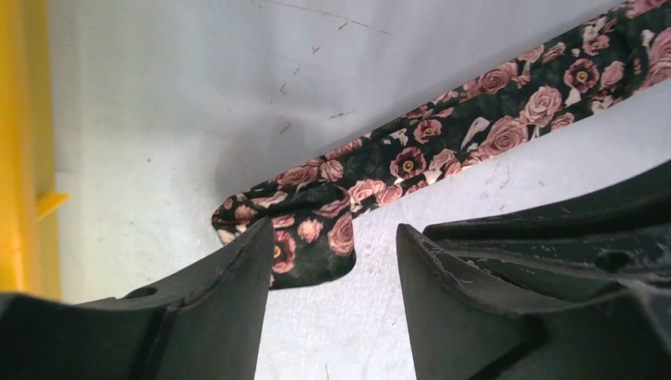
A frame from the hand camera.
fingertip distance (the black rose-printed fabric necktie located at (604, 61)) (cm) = 22.0
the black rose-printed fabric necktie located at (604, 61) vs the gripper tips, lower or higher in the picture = higher
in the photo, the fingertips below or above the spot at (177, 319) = above
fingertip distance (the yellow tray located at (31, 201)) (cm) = 11.1
